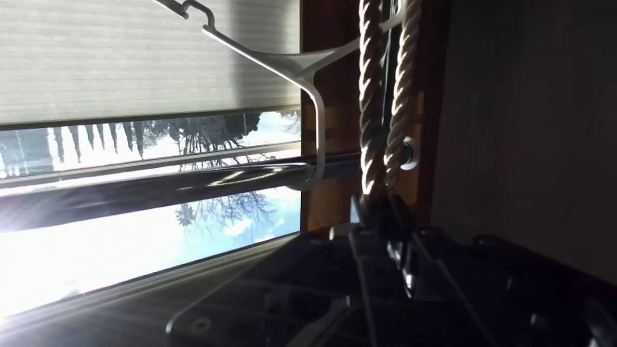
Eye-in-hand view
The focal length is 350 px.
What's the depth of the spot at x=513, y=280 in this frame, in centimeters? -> 11.1 centimeters.
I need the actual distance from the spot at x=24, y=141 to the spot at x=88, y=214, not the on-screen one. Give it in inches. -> 30.8 inches.
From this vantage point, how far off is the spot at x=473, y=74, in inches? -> 43.5 inches.
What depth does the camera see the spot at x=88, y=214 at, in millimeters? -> 241 millimeters.
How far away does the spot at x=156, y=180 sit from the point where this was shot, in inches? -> 10.3 inches.
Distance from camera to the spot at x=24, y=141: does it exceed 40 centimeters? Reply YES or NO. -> YES.
